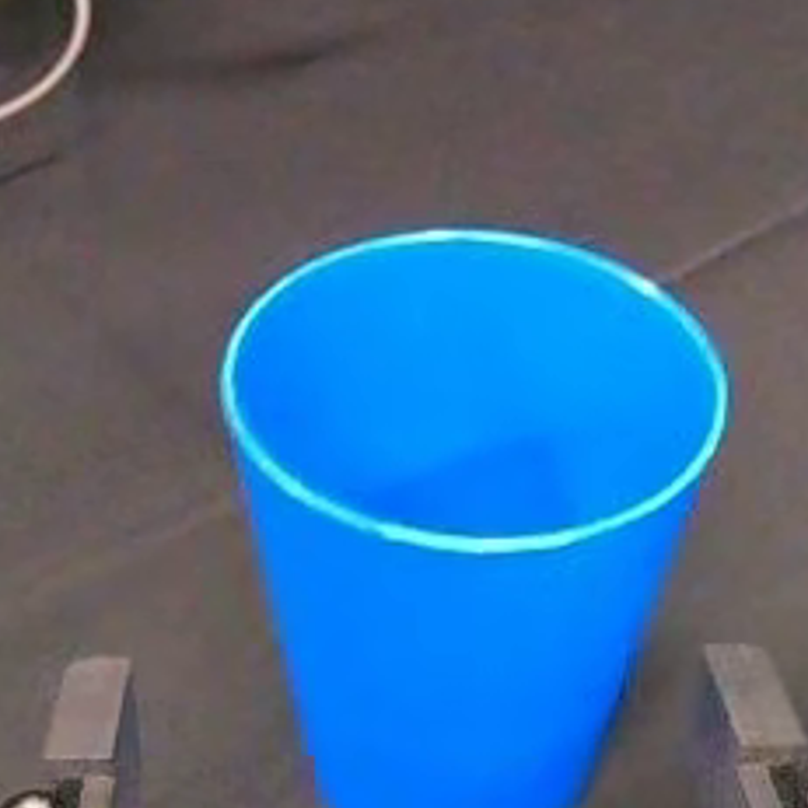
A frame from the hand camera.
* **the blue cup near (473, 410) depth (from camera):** 9 inches
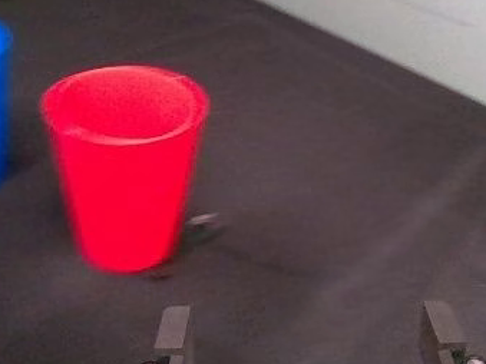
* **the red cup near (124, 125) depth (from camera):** 11 inches
